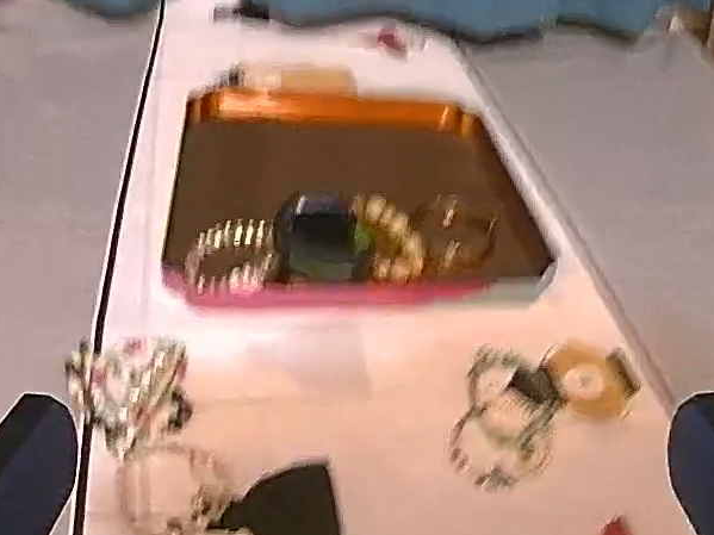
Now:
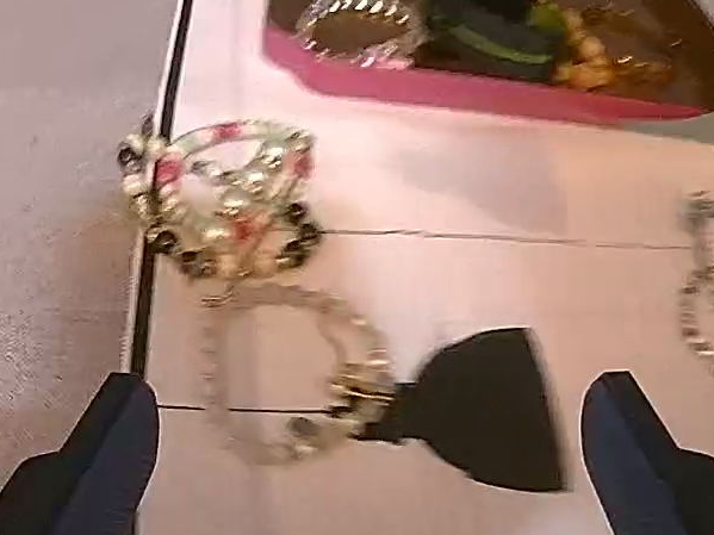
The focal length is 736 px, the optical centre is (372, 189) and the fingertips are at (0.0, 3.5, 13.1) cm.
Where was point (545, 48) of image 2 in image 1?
[353, 264]
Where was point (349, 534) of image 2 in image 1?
out of view
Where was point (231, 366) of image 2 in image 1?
[133, 491]
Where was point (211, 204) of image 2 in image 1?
[123, 395]
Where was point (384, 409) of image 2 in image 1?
[225, 512]
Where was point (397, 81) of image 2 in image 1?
[251, 298]
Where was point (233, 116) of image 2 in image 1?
[139, 333]
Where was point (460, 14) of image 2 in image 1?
[291, 248]
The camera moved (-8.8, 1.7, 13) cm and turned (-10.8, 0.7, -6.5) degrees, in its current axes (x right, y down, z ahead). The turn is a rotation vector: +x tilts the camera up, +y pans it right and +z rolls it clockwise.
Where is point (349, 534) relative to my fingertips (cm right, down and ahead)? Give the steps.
Match in image 1: out of view, so can't triangulate
Depth by eye ≈ 17.4 cm
Right of the camera ≈ -0.6 cm
Down from the camera ≈ 8.9 cm
From the fingertips = (right, down, depth) − fingertips = (-0.6, 8.9, 17.4) − (0.0, 3.5, 13.1) = (-0.6, 5.4, 4.3) cm
Between the fingers? no
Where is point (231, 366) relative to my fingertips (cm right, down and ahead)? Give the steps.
Match in image 1: (133, 491)
Lens distortion: too large to triangulate
Depth by eye ≈ 20.2 cm
Right of the camera ≈ -4.0 cm
Down from the camera ≈ 5.0 cm
From the fingertips = (right, down, depth) − fingertips = (-4.0, 5.0, 20.2) − (0.0, 3.5, 13.1) = (-4.0, 1.5, 7.1) cm
Between the fingers? no
